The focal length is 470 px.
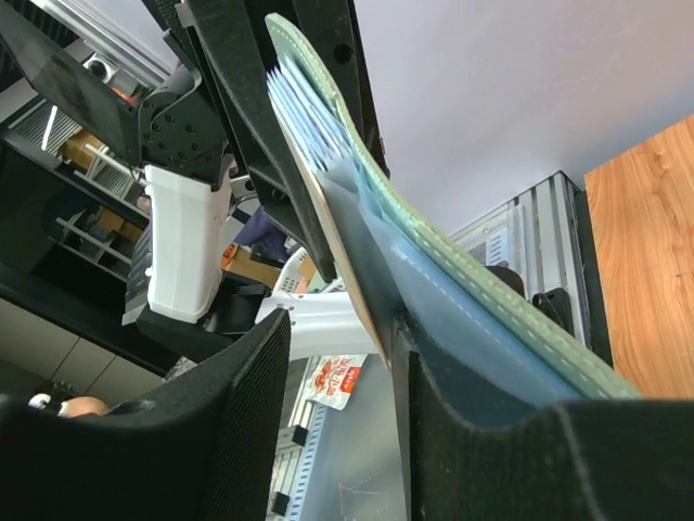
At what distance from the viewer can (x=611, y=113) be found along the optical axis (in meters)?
0.57

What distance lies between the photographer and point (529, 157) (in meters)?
0.65

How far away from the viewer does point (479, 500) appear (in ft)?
0.17

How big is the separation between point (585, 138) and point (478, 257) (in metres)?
0.21

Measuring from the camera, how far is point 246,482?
90 millimetres

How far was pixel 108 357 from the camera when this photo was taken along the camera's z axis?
12.753 feet

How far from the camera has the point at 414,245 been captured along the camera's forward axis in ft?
0.32

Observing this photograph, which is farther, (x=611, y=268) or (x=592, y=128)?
(x=592, y=128)

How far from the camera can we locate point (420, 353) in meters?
0.10

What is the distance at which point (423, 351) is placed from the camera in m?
0.10

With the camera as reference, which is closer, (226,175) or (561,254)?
(226,175)

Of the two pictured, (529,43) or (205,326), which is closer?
(205,326)

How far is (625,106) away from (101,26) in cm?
69.1

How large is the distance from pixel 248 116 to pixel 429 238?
11.1cm

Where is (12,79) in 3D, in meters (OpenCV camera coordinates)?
(-2.808, -1.517, 3.954)

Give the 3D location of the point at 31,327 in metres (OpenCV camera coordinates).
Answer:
(-2.458, 0.522, 3.688)

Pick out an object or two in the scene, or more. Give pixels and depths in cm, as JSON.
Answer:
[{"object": "tan card", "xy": [333, 228], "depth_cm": 11.9}]

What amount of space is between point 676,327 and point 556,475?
1.502 ft
